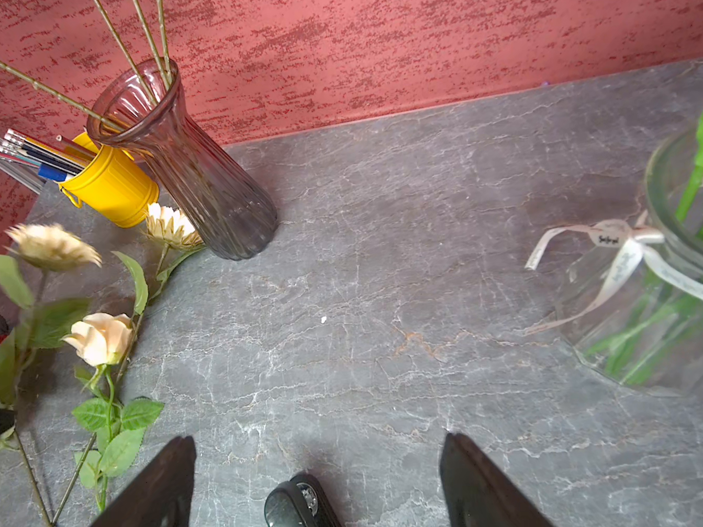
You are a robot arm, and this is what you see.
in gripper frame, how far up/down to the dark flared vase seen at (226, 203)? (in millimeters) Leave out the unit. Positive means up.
-38

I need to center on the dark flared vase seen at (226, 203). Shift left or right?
left

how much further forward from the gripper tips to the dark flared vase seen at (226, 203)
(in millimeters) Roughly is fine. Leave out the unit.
313

